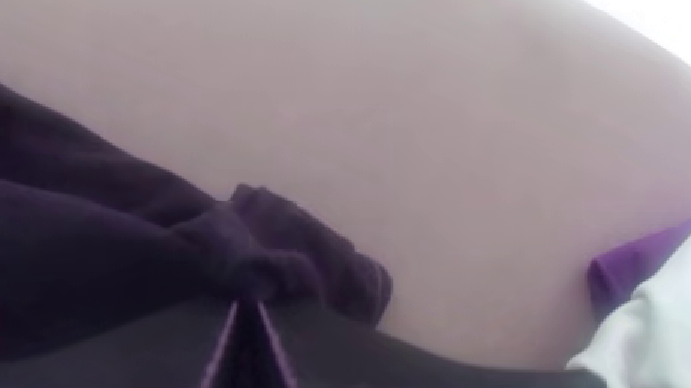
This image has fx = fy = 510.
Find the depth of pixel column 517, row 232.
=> 22.7 cm.
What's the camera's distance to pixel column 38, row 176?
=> 19.8 cm.
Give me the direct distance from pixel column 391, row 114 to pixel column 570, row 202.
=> 9.6 cm.
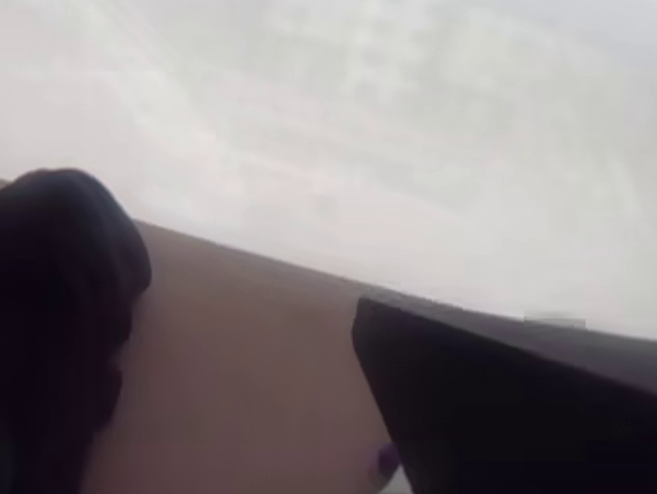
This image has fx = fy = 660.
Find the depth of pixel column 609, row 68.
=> 49.9 cm.
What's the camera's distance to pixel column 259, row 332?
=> 40.3 cm.
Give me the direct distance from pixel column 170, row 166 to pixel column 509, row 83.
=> 28.8 cm.
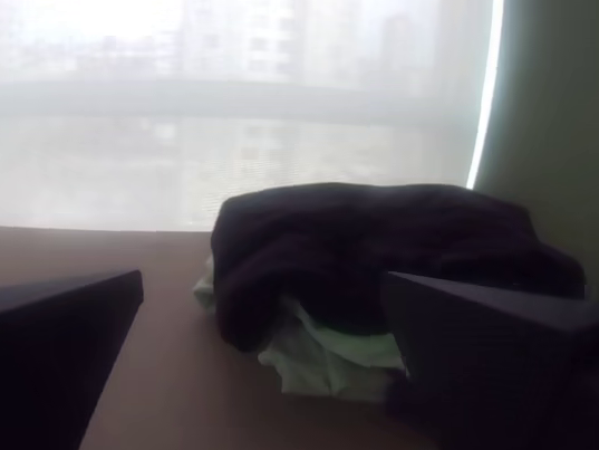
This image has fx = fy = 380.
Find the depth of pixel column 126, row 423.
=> 24.2 cm.
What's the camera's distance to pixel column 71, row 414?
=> 6.5 cm.
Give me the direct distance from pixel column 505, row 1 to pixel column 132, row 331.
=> 85.0 cm.
